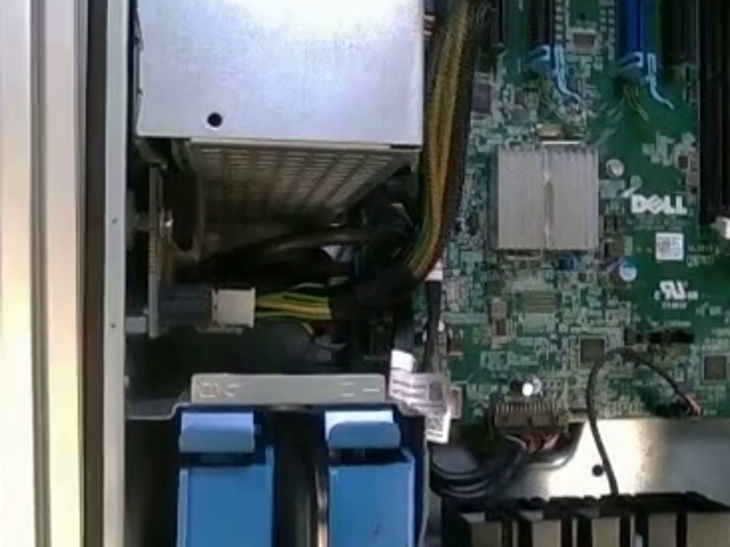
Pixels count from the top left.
The distance from the camera to the disk near [369, 498] comes out to 178mm.
The nearer to the camera, of the spot at pixel [50, 466] and the spot at pixel [290, 444], is the spot at pixel [290, 444].
In the comparison between the spot at pixel [565, 524] and the spot at pixel [519, 358], the closer to the camera is the spot at pixel [565, 524].
Along the camera's viewing axis, the spot at pixel [447, 486] is 310mm out.
In camera coordinates, the spot at pixel [711, 396] has a depth of 342mm.
Relative to the camera, the spot at pixel [455, 298] sits at a depth of 323mm.
